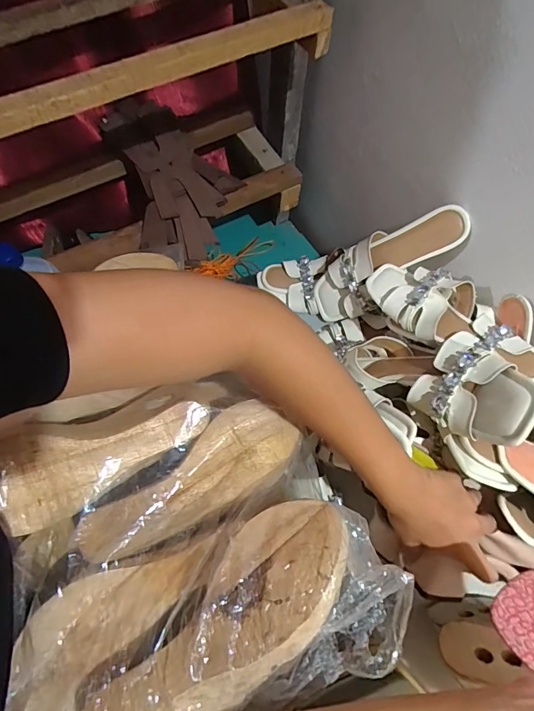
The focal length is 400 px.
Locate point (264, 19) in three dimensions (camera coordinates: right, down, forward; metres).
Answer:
(-0.004, -0.418, 0.500)

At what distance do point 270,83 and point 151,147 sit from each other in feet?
0.900

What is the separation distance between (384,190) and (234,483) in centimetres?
64.4

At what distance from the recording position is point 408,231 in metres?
0.575

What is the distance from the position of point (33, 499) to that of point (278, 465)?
0.191 metres

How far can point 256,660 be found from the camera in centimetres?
24.2

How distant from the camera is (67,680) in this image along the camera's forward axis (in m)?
0.280

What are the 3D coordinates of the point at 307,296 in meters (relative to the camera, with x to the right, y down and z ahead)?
(0.067, -0.097, 0.662)

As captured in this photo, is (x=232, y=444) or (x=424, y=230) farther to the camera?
(x=424, y=230)

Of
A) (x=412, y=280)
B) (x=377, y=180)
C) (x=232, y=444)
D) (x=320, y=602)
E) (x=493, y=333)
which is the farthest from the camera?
(x=377, y=180)

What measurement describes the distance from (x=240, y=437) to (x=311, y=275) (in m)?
0.386

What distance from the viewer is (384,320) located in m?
0.641

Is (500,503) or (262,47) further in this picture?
(262,47)

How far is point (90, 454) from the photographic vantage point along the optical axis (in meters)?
0.311

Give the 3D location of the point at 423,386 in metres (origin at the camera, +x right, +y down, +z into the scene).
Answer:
(0.172, 0.035, 0.442)

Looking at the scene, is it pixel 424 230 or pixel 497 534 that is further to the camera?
pixel 424 230

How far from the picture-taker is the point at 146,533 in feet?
1.054

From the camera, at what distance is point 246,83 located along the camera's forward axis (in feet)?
2.562

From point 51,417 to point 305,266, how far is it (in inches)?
18.34

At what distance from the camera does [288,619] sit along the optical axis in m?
0.249

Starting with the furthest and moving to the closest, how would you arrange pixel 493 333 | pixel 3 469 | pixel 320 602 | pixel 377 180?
pixel 377 180 → pixel 493 333 → pixel 3 469 → pixel 320 602

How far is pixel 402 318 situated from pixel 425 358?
0.059 m

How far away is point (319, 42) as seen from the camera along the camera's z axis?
53.7cm
